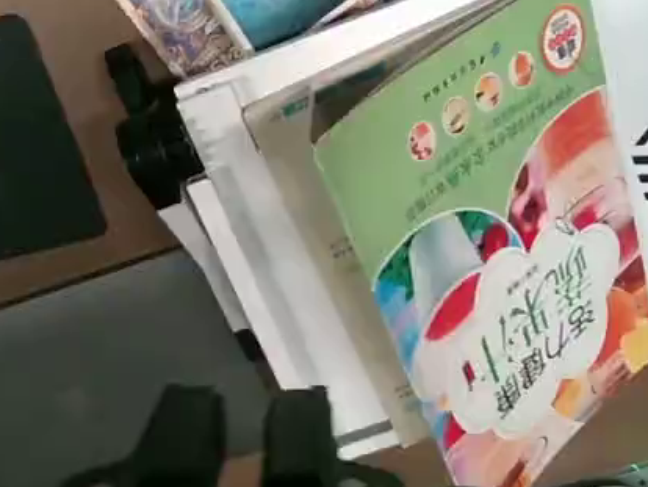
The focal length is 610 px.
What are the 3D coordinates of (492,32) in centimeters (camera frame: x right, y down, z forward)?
(7.0, -8.8, 25.5)

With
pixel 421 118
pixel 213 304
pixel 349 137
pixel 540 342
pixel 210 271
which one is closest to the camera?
pixel 349 137

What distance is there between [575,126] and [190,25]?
0.238 m

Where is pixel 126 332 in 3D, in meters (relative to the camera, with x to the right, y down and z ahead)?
(-0.157, 0.071, 0.472)

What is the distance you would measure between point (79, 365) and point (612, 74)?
16.78 inches

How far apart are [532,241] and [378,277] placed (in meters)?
0.102

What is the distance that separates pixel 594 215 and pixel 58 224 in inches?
13.93

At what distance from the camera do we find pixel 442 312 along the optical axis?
27.0cm

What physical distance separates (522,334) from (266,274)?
0.445 ft

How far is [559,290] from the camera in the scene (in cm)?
32.1

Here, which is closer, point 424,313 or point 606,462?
point 424,313

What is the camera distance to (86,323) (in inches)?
18.30

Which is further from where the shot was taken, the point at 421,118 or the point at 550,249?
the point at 550,249

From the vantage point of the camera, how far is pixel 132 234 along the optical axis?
446 millimetres

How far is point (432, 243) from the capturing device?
0.259 m

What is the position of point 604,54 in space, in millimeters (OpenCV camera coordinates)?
(142, -96, 312)

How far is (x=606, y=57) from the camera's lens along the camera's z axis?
31.3cm

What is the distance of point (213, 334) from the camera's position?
1.581 feet

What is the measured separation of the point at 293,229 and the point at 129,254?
18.8cm

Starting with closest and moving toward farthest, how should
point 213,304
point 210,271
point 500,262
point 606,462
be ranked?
1. point 500,262
2. point 210,271
3. point 213,304
4. point 606,462

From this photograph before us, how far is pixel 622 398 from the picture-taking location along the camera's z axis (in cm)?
58.0

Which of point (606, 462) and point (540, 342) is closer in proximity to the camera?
point (540, 342)

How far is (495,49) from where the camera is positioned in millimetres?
258
